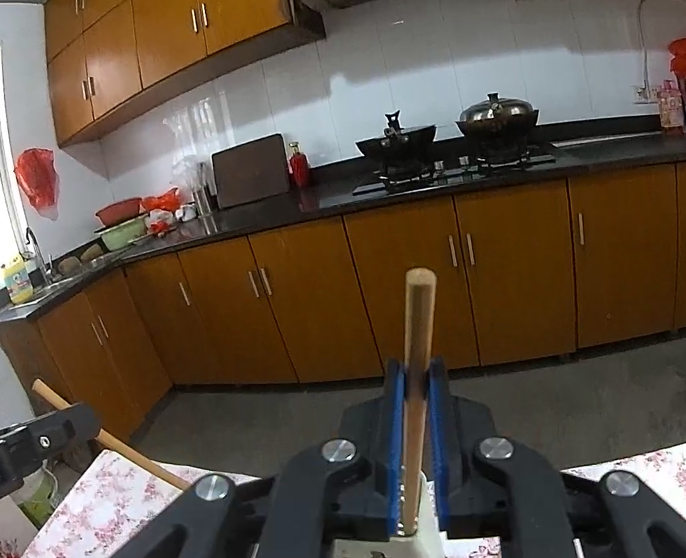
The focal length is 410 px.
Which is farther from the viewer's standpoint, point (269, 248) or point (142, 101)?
point (142, 101)

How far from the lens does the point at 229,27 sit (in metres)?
1.384

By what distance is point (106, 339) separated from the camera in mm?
1588

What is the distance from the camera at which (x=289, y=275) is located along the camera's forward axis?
1.497 metres

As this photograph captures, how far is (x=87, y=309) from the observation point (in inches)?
59.52

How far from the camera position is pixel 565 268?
1.215m

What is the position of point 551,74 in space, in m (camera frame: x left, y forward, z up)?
(-0.867, 1.435, 0.891)

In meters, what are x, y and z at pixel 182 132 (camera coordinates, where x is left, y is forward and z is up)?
(0.908, 2.030, 0.784)

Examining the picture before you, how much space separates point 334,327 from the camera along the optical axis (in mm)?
1539

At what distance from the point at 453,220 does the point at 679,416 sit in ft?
3.272

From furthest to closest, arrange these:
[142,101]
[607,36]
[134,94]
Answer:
1. [142,101]
2. [134,94]
3. [607,36]

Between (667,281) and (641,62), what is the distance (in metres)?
1.023

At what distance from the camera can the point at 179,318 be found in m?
1.741

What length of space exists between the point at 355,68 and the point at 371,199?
2.536 ft

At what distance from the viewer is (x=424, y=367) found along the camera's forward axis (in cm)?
11.4

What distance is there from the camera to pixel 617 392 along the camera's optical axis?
1123mm

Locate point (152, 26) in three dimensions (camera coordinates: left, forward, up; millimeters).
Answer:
(925, 1461, 1113)

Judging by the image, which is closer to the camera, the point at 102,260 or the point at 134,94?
the point at 134,94

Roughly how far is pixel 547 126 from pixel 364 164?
83.8 centimetres

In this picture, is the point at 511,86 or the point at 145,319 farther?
the point at 145,319

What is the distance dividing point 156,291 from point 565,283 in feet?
5.475

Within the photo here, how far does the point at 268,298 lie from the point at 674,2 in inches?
89.64

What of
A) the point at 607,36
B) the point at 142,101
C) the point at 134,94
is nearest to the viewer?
the point at 607,36
